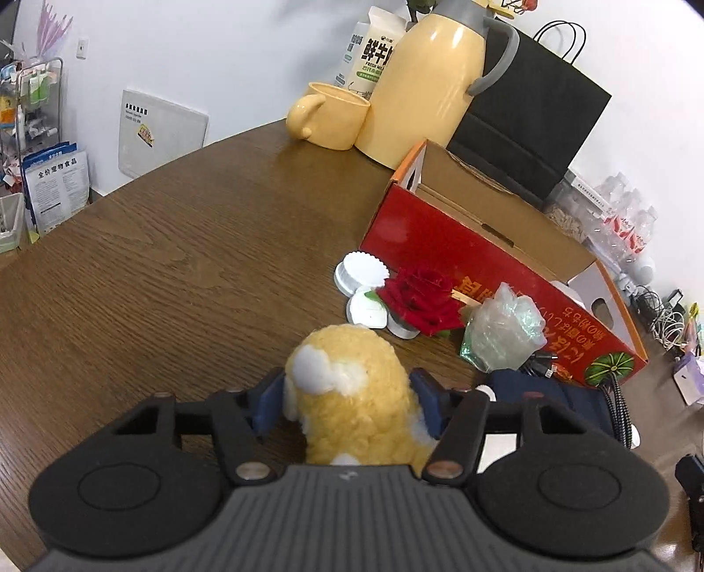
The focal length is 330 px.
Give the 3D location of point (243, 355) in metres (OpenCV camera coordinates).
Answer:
(-0.059, 0.034, 0.174)

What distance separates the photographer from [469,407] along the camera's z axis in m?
0.089

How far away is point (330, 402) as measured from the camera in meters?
0.117

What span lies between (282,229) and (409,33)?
352 mm

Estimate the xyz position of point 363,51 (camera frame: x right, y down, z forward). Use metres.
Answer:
(0.021, -0.390, 0.422)

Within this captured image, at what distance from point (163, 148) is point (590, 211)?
114.2 centimetres

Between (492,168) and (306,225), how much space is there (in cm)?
42.6

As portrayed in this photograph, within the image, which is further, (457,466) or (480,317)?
(480,317)

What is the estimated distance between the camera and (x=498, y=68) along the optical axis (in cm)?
32.2

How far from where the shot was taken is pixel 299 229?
272 mm

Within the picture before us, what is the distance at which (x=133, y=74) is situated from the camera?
714 mm

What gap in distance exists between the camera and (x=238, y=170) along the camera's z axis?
30.7 centimetres

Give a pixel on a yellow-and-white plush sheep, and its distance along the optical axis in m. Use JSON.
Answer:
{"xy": [352, 396], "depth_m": 0.117}

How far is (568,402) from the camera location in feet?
0.634

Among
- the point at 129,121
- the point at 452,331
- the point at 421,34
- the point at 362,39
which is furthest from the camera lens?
the point at 129,121

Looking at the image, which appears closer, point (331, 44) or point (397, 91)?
point (397, 91)

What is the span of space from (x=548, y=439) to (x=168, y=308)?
19.2 centimetres

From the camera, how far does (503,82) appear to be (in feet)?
1.452

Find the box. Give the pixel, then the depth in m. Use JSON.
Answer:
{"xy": [440, 237], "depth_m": 0.243}
